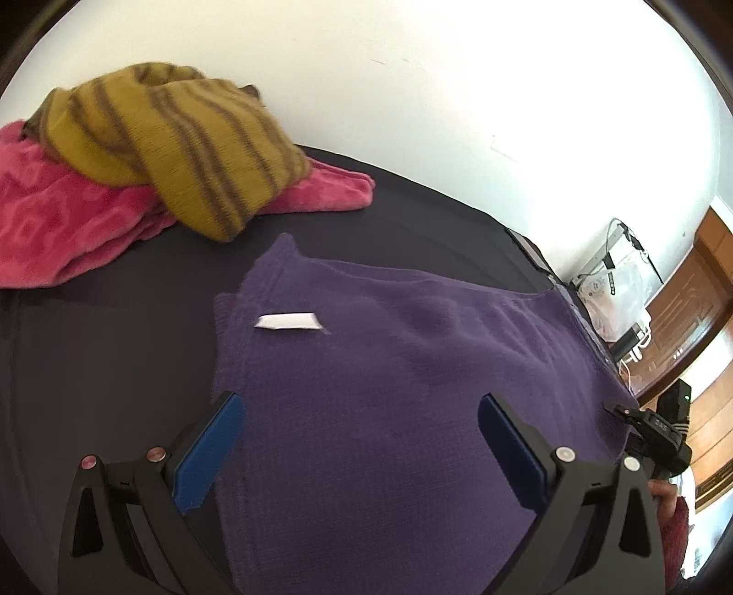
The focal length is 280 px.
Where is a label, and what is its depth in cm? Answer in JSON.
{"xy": [287, 322], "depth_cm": 16.4}
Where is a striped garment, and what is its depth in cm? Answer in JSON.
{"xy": [184, 141], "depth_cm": 14.8}
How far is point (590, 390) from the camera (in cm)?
26.6
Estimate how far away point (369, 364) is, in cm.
17.1
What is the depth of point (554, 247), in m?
0.83
